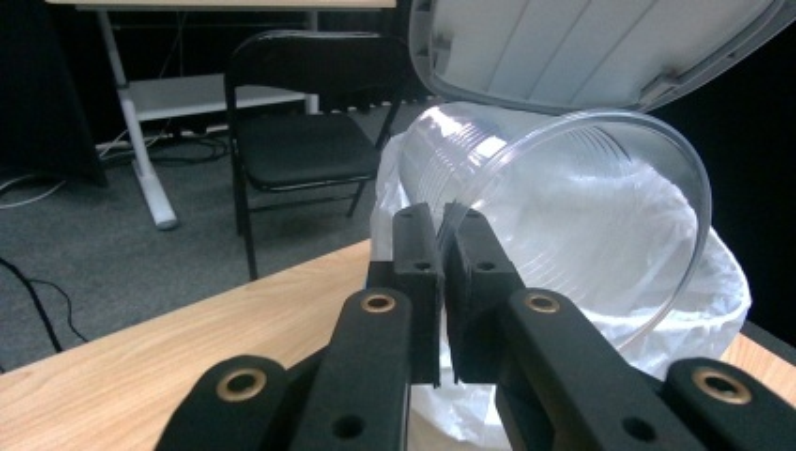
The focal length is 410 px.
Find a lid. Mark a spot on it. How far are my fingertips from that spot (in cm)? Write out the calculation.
Where the fingertips would meet: pixel (432, 252), depth: about 11.4 cm
Lid: pixel (551, 57), depth: about 26.8 cm
Ahead = object depth - fingertip depth = 26.8 - 11.4 = 15.4 cm
Right of the fingertips: about 9.1 cm
Down from the fingertips: about -11.9 cm
Straight-line distance = sqrt(ahead^2 + right^2 + down^2) = sqrt(15.4^2 + 9.1^2 + (-11.9)^2) = 21.5 cm
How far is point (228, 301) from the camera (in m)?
0.455
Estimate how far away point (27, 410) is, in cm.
33.9
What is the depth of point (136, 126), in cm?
151.8
